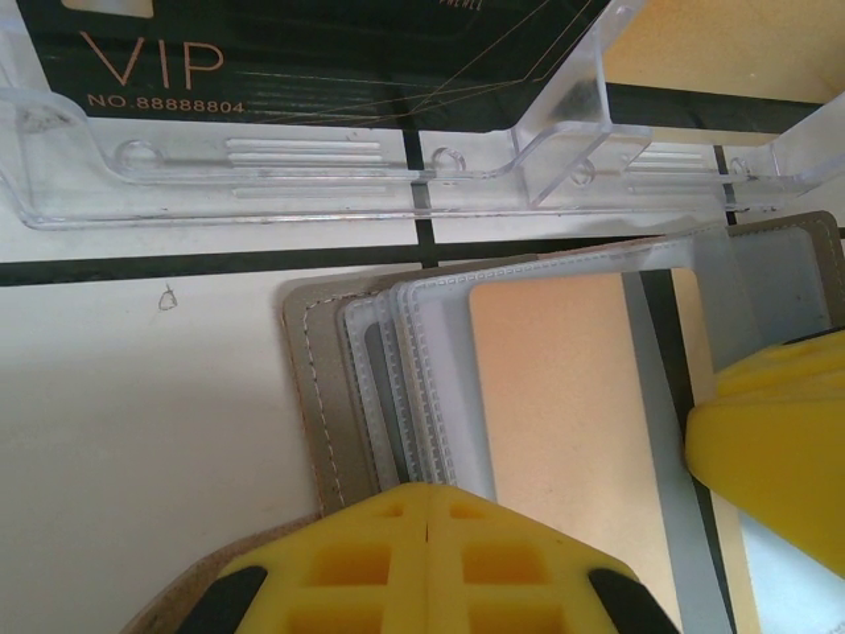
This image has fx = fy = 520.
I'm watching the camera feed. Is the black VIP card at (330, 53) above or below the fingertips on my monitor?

above

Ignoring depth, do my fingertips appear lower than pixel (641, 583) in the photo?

no

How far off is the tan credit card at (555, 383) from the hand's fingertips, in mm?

34

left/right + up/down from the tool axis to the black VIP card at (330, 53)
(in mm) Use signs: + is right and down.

[-17, -74]

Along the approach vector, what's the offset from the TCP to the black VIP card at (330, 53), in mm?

30

